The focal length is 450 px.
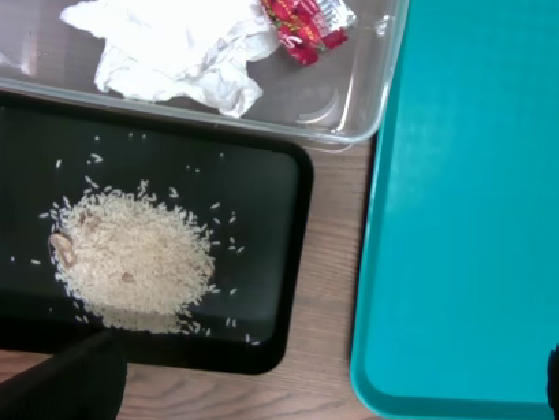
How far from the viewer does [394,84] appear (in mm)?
364

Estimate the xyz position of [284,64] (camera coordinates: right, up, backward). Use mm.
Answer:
(5, 119, -364)

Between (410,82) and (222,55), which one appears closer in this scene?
(222,55)

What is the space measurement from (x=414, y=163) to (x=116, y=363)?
1.061 feet

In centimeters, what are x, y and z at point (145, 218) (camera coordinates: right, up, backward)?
(-10.9, -0.6, -38.4)

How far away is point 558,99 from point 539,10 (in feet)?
0.261

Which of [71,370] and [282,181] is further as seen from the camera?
[282,181]

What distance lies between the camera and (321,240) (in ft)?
1.267

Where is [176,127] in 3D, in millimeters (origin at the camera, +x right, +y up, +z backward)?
(-82, 67, -373)

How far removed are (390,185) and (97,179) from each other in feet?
0.795

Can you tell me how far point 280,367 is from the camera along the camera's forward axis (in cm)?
40.0

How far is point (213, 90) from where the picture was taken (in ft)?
1.129

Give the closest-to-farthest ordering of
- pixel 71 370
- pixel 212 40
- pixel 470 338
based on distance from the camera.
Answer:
pixel 71 370 < pixel 212 40 < pixel 470 338

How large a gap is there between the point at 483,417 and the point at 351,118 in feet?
0.988

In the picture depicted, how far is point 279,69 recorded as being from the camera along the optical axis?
0.364 m

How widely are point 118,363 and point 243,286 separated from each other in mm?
292

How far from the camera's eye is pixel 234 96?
34.4cm

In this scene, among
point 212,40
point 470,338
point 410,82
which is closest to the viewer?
point 212,40

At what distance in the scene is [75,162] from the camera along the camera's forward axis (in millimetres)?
380

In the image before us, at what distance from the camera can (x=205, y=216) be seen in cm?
38.4

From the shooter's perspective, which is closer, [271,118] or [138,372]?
[271,118]

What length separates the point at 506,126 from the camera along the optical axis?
1.211 feet

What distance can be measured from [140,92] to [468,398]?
39.0 centimetres
